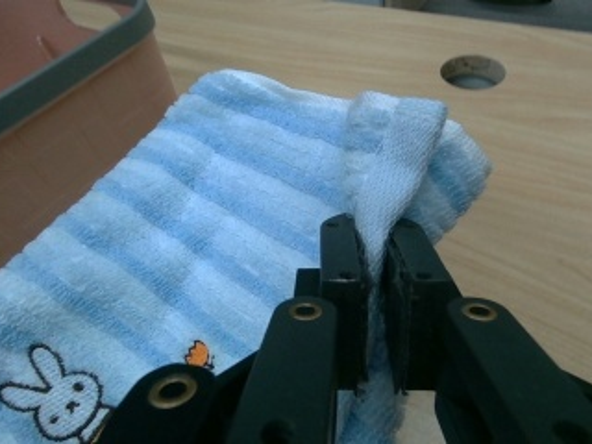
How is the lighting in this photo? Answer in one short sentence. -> The lighting is soft and somewhat dim, but the scene is easy to make out.
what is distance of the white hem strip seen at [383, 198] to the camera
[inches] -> ~3.8 inches
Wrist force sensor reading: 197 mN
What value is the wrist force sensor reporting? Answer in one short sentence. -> The wrist force sensor reads 197 mN.
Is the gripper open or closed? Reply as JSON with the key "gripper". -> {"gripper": "closed"}
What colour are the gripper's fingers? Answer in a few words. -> Black
